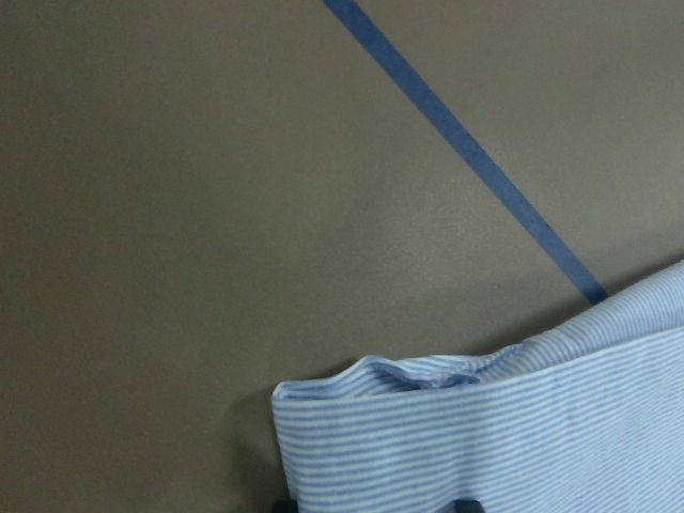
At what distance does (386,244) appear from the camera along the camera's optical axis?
17.5cm

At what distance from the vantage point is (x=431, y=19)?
19.2 cm

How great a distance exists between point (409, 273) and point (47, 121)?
12.1 cm

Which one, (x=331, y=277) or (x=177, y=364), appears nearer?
(x=177, y=364)

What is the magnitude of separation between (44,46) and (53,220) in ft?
0.16

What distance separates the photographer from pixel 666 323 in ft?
0.70

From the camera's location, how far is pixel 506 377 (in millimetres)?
170

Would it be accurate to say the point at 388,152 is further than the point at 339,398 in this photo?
Yes

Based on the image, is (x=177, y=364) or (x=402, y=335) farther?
(x=402, y=335)

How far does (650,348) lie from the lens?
0.20 metres

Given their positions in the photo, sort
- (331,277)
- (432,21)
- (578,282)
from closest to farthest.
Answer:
1. (331,277)
2. (432,21)
3. (578,282)

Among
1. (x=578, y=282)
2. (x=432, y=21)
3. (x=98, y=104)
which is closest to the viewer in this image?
(x=98, y=104)

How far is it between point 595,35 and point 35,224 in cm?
24.6

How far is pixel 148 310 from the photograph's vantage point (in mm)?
142

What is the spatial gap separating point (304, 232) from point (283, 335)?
0.03 metres

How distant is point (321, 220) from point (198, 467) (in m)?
0.08

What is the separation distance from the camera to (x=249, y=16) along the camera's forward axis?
0.528 feet

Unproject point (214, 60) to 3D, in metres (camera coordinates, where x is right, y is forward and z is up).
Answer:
(-0.040, 0.155, 0.062)

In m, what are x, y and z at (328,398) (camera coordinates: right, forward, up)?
(-0.004, 0.159, -0.044)

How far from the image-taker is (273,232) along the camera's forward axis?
158 millimetres

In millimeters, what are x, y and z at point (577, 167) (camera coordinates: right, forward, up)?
(104, 220, 41)

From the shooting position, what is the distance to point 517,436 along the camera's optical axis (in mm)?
170

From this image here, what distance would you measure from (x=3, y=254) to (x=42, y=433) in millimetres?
47
